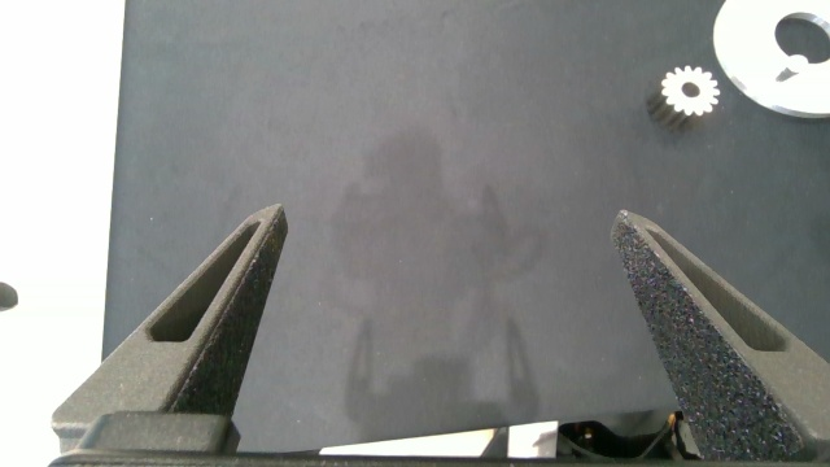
Set the gripper width for the small silver metal gear: how wide is it?
That'd be about 40 millimetres.
Work out how far the small silver metal gear is from the camera's viewpoint.
I'd say 323 millimetres.
